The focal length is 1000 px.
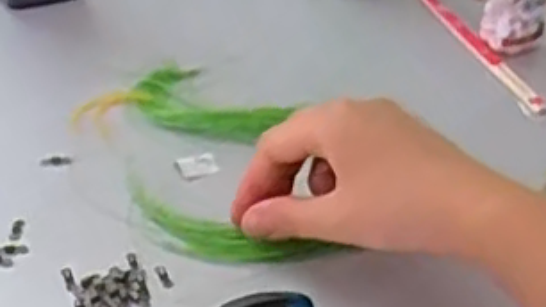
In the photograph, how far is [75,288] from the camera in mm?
423

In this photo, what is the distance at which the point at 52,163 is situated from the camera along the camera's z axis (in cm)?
50.4

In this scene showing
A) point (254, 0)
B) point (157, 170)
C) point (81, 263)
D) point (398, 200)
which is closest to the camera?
point (398, 200)

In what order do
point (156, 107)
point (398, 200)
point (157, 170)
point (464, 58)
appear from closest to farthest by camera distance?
point (398, 200), point (157, 170), point (156, 107), point (464, 58)

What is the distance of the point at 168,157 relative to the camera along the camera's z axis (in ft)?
1.651

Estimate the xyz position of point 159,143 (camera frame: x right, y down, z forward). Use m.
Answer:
(-0.057, -0.005, 0.513)

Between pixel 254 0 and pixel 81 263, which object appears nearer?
pixel 81 263

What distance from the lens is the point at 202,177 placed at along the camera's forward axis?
19.44 inches

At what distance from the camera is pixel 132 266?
17.15 inches

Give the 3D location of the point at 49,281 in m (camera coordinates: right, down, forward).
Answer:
(-0.095, 0.054, 0.426)

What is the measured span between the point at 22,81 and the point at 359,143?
0.850 feet

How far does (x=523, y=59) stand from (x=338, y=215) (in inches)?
9.88

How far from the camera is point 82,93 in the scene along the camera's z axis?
0.566 metres

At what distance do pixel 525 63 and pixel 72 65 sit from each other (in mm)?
271

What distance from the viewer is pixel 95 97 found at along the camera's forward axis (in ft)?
1.831

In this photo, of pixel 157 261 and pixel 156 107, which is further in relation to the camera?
pixel 156 107

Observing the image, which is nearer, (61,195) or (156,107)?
(61,195)

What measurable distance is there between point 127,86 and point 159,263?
0.531 feet

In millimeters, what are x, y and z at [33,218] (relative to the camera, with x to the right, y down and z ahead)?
(-110, 30, 463)

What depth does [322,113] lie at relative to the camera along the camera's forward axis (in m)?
0.414

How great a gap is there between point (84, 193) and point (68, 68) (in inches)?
5.47

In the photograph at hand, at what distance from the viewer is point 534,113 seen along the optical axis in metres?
0.553

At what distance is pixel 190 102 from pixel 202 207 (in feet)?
0.336
